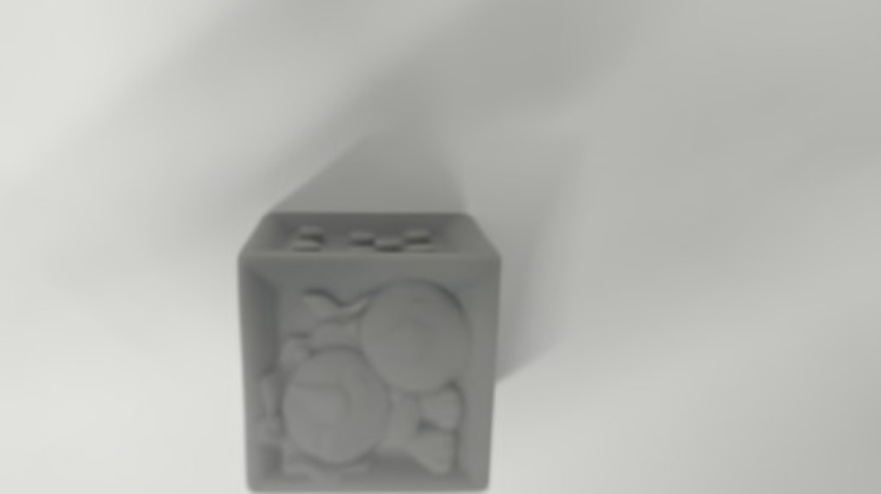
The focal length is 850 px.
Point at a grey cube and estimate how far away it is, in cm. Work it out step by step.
Pixel: (369, 310)
Edge pixels: (243, 352), (494, 352)
Size in pixels = 494 - 243 = 251 px
True size ≈ 5.3 cm
Distance = focal length · true size / size in pixels = 850 · 5.3 / 251 = 17.9 cm
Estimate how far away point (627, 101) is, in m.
0.212
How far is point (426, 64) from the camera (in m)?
0.210
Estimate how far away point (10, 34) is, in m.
0.209
